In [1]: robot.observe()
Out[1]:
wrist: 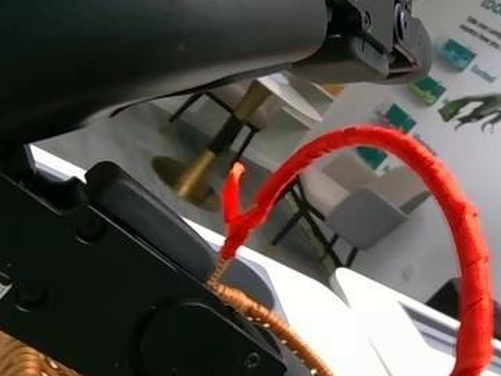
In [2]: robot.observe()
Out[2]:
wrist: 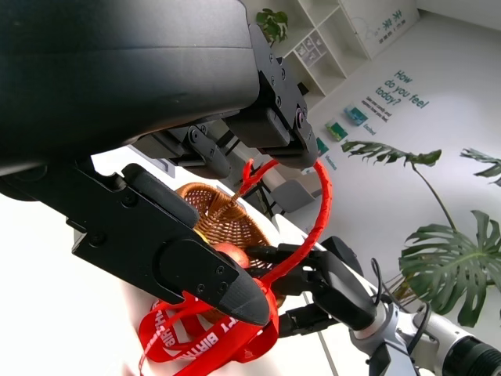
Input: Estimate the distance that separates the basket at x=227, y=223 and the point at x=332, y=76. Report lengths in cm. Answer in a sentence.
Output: I get 421 centimetres.
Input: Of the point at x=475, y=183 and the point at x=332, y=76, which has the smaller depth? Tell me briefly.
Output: Looks like the point at x=475, y=183.
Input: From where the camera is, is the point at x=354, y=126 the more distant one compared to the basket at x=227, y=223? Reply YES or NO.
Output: YES.
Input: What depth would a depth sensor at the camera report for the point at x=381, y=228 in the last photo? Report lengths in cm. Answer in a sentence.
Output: The camera is 286 centimetres from the point at x=381, y=228 in the last photo.
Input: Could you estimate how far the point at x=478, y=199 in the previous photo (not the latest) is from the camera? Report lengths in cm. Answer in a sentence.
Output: It's 295 centimetres away.
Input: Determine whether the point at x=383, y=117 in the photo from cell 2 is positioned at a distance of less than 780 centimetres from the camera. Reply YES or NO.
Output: YES.
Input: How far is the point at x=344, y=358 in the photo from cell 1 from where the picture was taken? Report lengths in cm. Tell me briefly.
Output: About 54 centimetres.
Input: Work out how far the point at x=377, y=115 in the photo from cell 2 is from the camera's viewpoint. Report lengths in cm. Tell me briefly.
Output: 345 centimetres, roughly.
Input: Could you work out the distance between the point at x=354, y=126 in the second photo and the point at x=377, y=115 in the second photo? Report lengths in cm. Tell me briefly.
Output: About 27 centimetres.
